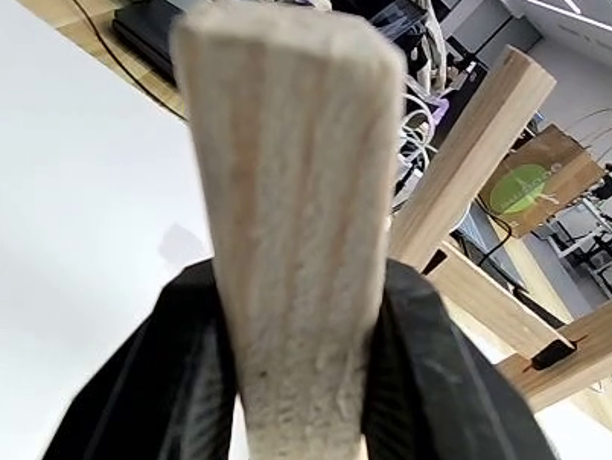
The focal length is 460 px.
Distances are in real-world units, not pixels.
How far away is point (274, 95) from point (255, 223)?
0.053 feet

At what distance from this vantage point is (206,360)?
0.062 metres

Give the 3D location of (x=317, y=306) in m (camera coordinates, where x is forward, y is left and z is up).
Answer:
(0.065, -0.002, -0.011)

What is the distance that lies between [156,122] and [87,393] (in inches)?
16.58

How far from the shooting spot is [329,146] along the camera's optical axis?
5.6 centimetres

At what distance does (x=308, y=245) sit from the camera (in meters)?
0.061

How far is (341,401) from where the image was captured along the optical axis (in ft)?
0.246

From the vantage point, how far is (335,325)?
0.218 feet

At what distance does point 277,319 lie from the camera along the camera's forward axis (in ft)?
0.216

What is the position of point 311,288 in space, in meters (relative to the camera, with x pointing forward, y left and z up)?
(0.063, -0.001, -0.008)

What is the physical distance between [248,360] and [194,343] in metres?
0.011

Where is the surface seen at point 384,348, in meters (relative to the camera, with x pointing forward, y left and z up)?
(0.066, -0.011, -0.017)

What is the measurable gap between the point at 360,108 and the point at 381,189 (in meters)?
0.010

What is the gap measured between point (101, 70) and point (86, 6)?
15.4 cm

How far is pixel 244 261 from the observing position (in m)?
0.062

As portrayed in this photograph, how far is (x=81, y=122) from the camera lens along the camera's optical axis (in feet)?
1.210

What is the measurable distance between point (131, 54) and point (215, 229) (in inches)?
21.32

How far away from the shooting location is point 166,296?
73 millimetres
